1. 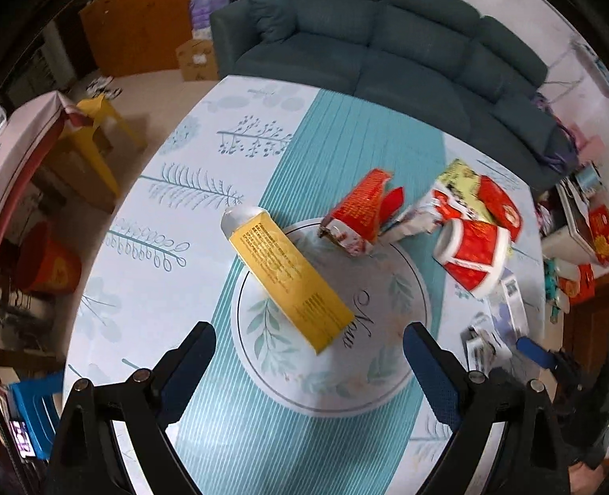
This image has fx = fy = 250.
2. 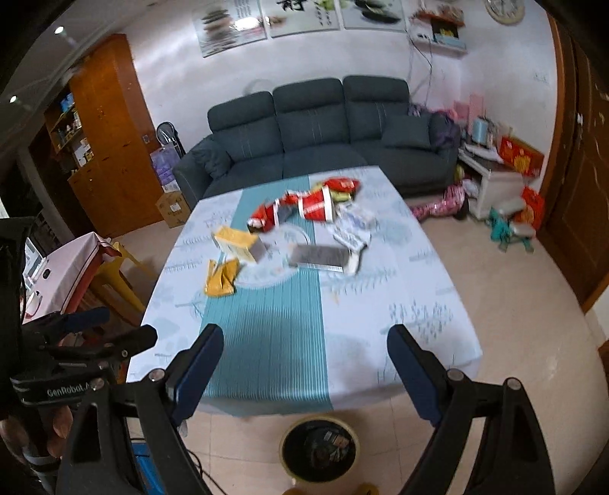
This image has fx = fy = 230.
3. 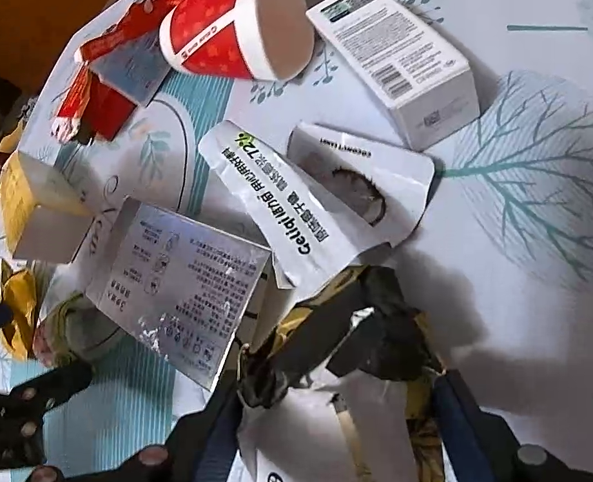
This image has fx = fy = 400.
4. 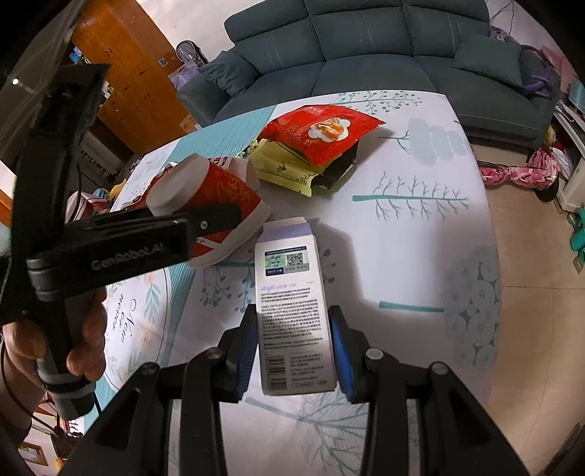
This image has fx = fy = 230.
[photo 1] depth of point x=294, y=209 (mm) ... 262
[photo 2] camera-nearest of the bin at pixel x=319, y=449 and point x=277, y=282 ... point x=277, y=282
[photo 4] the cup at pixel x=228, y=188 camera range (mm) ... 143
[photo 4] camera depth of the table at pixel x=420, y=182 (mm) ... 158
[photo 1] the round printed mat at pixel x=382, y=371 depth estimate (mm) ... 206
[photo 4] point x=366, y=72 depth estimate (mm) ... 848
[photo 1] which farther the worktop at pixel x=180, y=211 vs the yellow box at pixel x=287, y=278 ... worktop
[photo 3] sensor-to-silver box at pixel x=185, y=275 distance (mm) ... 168
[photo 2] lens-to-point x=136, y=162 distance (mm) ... 1717
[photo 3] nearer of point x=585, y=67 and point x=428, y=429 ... point x=428, y=429
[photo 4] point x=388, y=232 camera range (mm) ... 150
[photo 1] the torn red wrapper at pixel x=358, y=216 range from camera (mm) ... 211
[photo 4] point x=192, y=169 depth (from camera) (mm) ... 128
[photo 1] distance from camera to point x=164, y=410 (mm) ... 56
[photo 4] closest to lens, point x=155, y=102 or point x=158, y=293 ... point x=158, y=293
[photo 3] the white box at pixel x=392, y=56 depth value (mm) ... 139
